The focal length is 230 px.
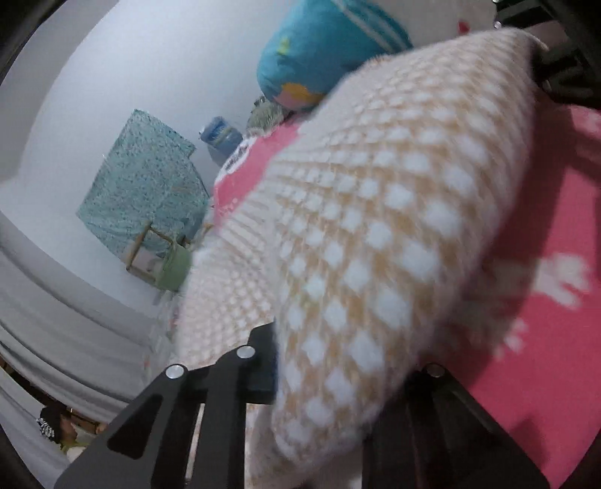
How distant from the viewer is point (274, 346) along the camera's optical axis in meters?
0.09

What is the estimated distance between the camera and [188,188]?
68.83 inches

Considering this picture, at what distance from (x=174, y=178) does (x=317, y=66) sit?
5.850 ft

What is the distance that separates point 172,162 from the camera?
1.57 metres

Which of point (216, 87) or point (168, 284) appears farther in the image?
point (216, 87)

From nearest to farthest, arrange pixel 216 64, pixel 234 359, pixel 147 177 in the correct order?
pixel 234 359 < pixel 216 64 < pixel 147 177

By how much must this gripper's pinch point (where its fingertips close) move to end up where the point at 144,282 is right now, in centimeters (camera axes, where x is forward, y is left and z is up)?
(176.4, 157.9, -28.0)

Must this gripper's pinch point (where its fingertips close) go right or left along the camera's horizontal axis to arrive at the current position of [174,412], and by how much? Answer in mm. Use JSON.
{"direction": "left", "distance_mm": 36}

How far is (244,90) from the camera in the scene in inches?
52.52

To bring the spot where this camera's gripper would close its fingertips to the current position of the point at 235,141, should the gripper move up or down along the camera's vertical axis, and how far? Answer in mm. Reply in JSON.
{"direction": "up", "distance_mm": 748}

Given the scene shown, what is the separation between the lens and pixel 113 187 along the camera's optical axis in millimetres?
1510

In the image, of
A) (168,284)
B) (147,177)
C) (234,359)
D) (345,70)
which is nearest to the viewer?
(234,359)

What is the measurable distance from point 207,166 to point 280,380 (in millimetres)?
1921

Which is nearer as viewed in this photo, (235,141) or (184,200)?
(235,141)

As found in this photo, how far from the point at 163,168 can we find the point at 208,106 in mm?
632

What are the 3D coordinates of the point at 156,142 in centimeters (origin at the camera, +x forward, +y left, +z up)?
(142.3, 116.3, 86.9)

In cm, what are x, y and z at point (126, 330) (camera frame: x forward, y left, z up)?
(146.6, 151.4, -68.3)

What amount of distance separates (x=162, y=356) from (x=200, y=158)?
65.32 inches

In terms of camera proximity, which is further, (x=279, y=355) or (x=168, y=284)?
(x=168, y=284)

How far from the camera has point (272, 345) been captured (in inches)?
3.37

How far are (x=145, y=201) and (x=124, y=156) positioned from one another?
47.9 centimetres

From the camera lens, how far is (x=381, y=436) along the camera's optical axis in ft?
0.14

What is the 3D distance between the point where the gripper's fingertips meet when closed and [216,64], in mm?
1864

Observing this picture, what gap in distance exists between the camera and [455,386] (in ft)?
0.17

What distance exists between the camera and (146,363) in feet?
1.51

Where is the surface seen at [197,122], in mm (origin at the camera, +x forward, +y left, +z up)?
(1452, 815, 998)

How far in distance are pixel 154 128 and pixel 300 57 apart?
1.70 metres
